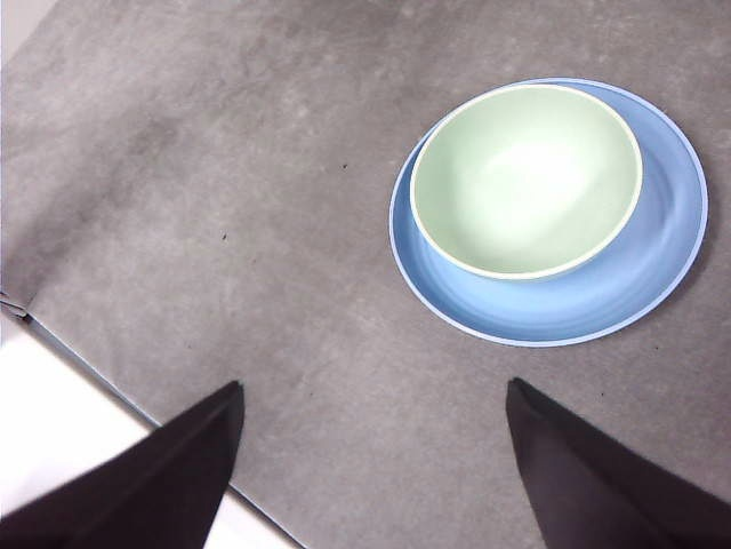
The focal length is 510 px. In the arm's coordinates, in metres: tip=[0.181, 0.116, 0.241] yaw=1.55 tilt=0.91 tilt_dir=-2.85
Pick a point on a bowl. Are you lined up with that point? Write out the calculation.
Bowl: at (524, 178)
Going straight down, the gripper lands at: (506, 484)
Gap right in the picture ≈ 0.038 m
Gap up in the picture ≈ 0.209 m
Picture right, in the arm's axes = (cos(yaw), sin(yaw)) = (cos(1.55), sin(1.55)) = (0.021, 1.000)
Picture up, in the arm's axes = (-sin(yaw), cos(yaw)) = (-1.000, 0.021)
Move = gap right × picture right + gap up × picture up = 0.038 × (0.021, 1.000) + 0.209 × (-1.000, 0.021) = (-0.208, 0.042) m
Goal = tip + move = (0.181, 0.116) + (-0.208, 0.042) = (-0.027, 0.158) m
Distance to move = √((-0.208)² + 0.042²) = 0.212 m
Lined up (within 0.02 m)? 0.212 ≥ 0.02, so no
